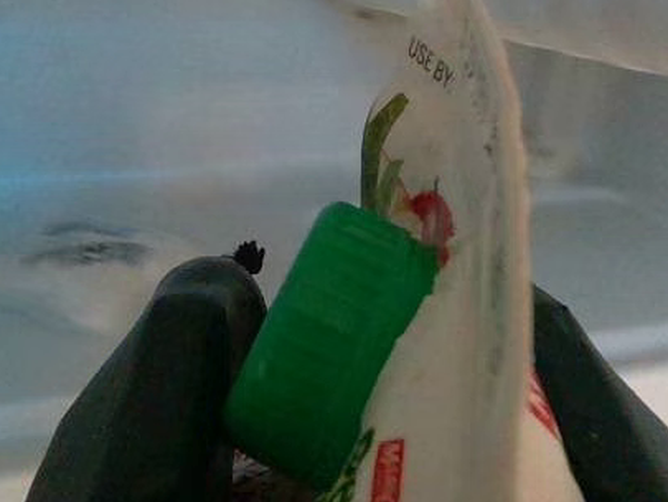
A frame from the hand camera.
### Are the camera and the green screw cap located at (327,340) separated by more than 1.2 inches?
Yes

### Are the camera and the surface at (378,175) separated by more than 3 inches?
Yes

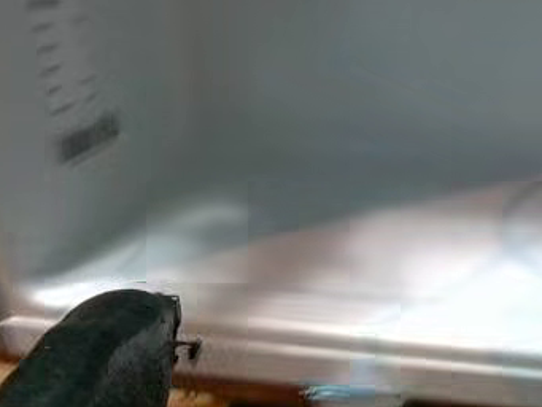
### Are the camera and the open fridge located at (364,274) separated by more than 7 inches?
Yes

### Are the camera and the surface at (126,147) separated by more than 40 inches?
No

